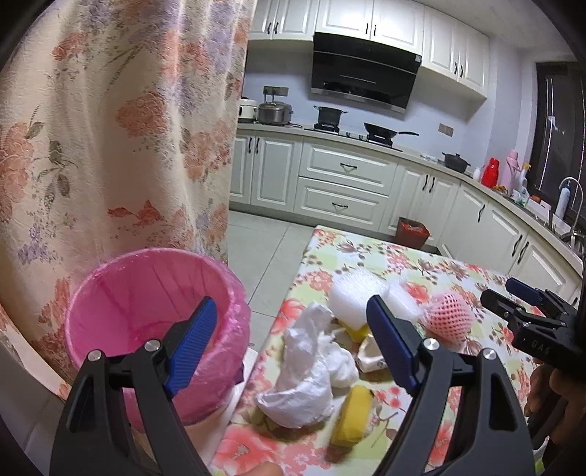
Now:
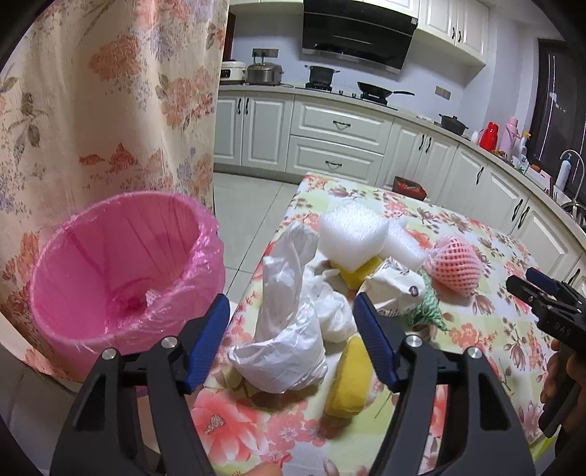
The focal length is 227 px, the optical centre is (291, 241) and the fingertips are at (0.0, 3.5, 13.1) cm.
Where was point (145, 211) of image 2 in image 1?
[172, 265]
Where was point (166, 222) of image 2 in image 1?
[191, 277]
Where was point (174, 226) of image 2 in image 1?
[199, 282]
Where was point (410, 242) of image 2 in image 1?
[408, 301]
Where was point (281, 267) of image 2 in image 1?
[303, 337]
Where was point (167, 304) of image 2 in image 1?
[210, 362]
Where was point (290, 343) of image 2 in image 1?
[307, 391]
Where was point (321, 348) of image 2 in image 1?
[329, 394]
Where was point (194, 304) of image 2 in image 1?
[227, 359]
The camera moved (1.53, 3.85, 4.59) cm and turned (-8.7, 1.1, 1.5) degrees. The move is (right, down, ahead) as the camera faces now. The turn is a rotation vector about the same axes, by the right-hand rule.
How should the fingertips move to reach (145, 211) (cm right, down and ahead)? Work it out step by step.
Match in image 1: (172, 265)
Lens distortion: too large to triangulate
Depth by eye ≈ 27.5 cm
Right of the camera ≈ -21.0 cm
Down from the camera ≈ -4.4 cm
Offset = (right, down, depth) - fingertips = (-21.0, -4.4, 27.5) - (0.0, 3.5, 13.1) = (-21.0, -7.9, 14.4) cm
Would the fingertips close on that exact spot? no
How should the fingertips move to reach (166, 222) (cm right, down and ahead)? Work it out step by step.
Match in image 1: (191, 277)
Lens distortion: too large to triangulate
Depth by eye ≈ 28.6 cm
Right of the camera ≈ -17.9 cm
Down from the camera ≈ -2.7 cm
Offset = (right, down, depth) - fingertips = (-17.9, -2.7, 28.6) - (0.0, 3.5, 13.1) = (-17.9, -6.2, 15.5) cm
Would the fingertips close on that exact spot? no
